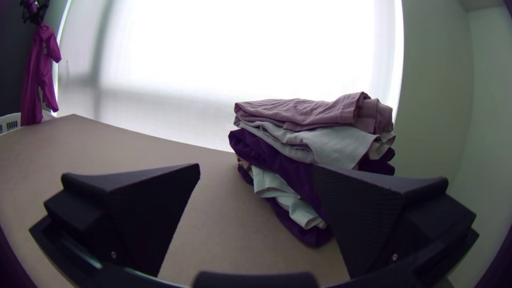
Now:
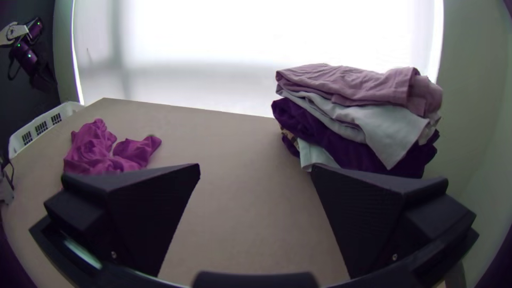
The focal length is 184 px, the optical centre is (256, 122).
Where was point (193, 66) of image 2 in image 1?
[160, 97]
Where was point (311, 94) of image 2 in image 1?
[265, 123]
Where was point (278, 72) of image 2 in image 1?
[236, 104]
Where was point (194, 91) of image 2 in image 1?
[159, 121]
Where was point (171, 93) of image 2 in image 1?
[137, 120]
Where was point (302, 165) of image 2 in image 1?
[255, 190]
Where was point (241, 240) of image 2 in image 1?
[191, 254]
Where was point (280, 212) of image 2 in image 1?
[232, 232]
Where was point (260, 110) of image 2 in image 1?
[218, 144]
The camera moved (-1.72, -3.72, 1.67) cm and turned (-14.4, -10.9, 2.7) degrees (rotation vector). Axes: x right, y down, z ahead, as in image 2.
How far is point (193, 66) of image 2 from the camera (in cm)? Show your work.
Match in image 1: (160, 97)
Lens distortion: too large to triangulate
Depth by eye ≈ 63.9 cm
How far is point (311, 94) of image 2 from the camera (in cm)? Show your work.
Match in image 1: (265, 123)
Lens distortion: small
Corrected for the turn = (265, 123) rotated by (14.4, 10.9, -2.7) degrees = (301, 74)
Parallax in y = 74 - 94 = -20 px
Pixels from centre = 74 - 122 = -48 px
Depth = (focal length · move down - pixels from centre · move ahead) / parallax = (184 · (-3.72) - (-48) · 1.67) / (-20) = (-684.48 - (-80.16)) / (-20) = -604.32 / (-20) = 30.2 cm
